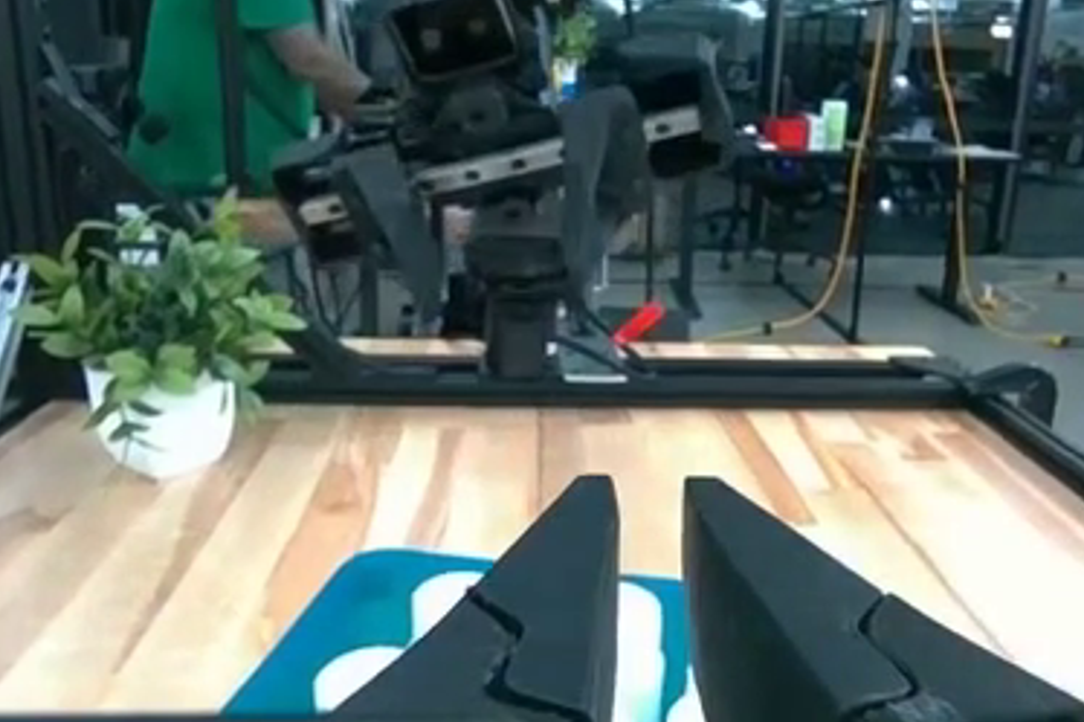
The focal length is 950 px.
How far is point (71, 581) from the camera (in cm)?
47.2
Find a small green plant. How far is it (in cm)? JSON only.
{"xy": [169, 317], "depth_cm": 56.5}
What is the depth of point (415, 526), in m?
0.54
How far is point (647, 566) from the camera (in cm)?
50.8
